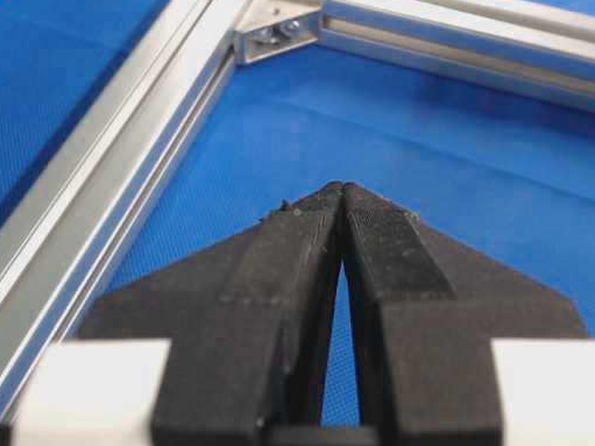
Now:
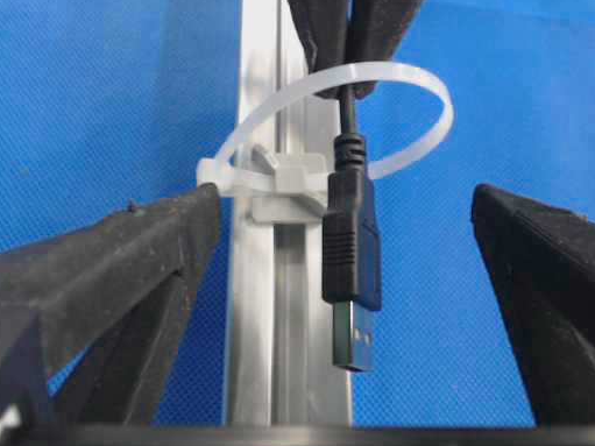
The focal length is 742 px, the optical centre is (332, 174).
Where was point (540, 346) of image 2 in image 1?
on the gripper
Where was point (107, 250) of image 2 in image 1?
on the gripper
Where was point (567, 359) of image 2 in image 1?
on the gripper
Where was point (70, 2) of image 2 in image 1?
out of view
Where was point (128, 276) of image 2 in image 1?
on the gripper
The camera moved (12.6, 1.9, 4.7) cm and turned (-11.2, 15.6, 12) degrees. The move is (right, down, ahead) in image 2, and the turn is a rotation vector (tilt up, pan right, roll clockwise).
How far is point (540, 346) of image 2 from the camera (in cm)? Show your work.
Same point in image 1: it moves with the camera, so can't triangulate
Depth ≈ 12.2 cm
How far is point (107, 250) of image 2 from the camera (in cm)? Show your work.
Same point in image 1: it moves with the camera, so can't triangulate
Depth ≈ 10.1 cm
